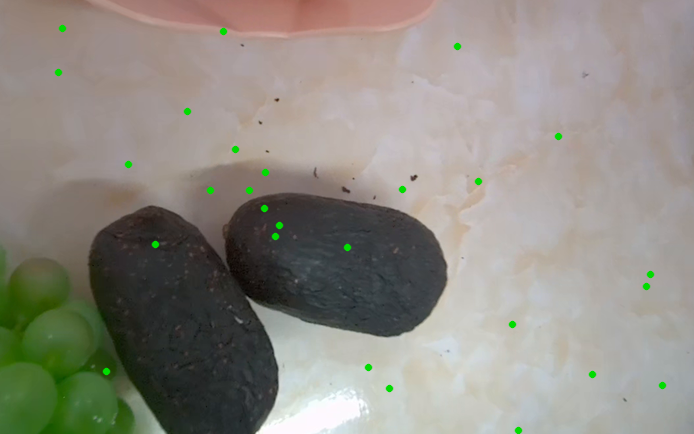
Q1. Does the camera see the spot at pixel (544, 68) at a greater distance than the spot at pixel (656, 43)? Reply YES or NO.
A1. NO.

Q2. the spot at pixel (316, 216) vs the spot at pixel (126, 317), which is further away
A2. The spot at pixel (316, 216).

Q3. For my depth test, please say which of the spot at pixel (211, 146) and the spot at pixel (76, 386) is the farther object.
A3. The spot at pixel (211, 146).

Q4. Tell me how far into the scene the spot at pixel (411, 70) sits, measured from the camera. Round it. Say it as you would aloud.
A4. Twenty-four centimetres.

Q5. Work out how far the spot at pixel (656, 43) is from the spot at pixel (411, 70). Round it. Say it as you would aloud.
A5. Twenty-one centimetres.

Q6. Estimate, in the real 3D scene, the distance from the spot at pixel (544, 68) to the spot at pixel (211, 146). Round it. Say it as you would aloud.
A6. Twenty-one centimetres.

